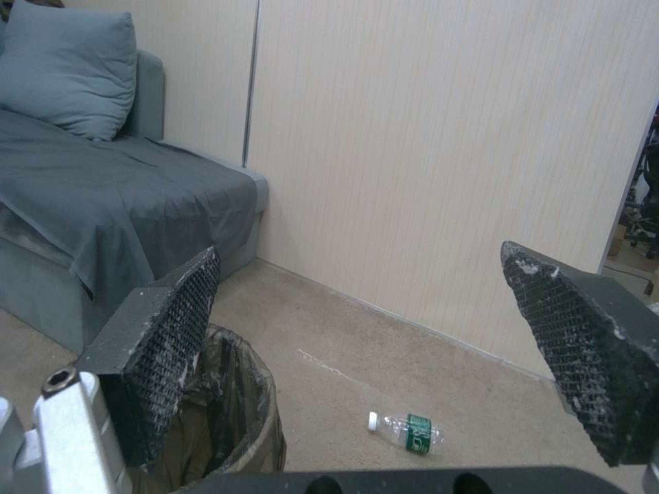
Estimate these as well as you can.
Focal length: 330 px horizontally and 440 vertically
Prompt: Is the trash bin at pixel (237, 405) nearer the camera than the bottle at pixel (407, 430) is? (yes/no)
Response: Yes

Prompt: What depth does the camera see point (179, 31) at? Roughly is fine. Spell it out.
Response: One hundred forty-four centimetres

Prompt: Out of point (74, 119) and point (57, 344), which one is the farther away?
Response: Point (74, 119)

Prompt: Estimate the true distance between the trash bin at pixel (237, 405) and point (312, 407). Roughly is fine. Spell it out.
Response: Thirty-seven centimetres

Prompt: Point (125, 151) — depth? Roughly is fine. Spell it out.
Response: One hundred eighteen centimetres

